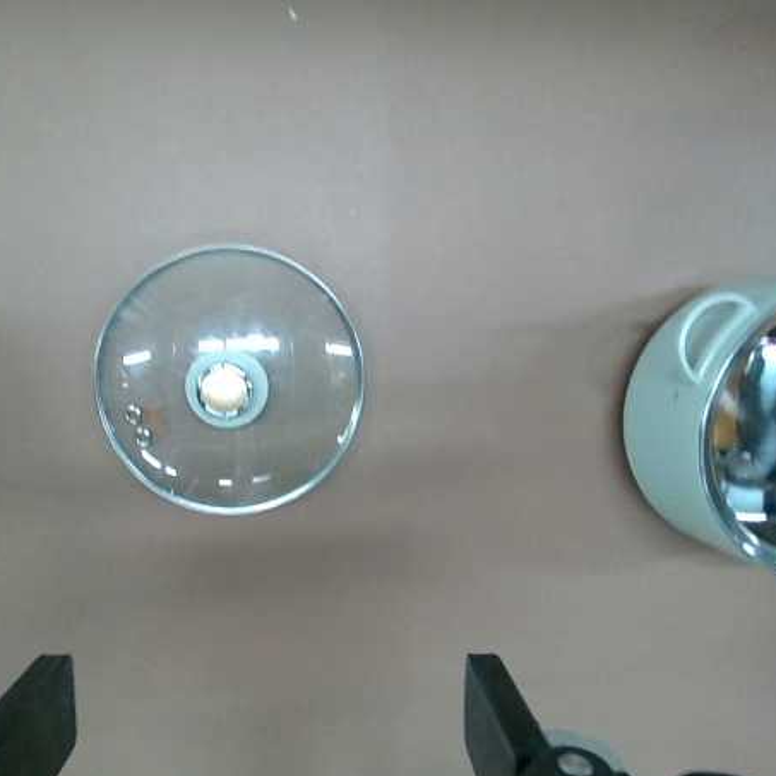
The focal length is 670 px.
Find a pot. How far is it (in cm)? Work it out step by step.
Location: (686, 446)
Endpoints: (739, 285), (739, 557)
Apparent size = 557 - 285 = 272 px
Real size ≈ 21.2 cm
Depth = focal length * real size / apparent size = 670 * 21.2 / 272 = 52.2 cm
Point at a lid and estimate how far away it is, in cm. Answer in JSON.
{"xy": [226, 401], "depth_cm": 53.9}
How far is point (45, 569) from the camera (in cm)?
61.2
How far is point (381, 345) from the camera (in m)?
0.60
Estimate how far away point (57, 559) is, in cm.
61.1
